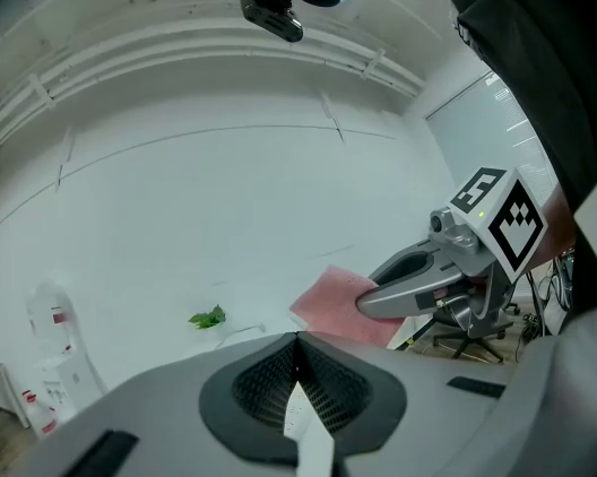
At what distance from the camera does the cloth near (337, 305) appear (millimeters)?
170 millimeters
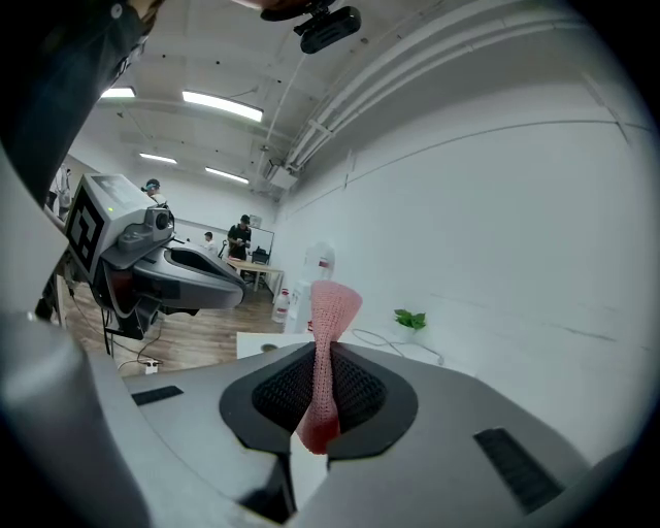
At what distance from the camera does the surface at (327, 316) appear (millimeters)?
115 millimeters
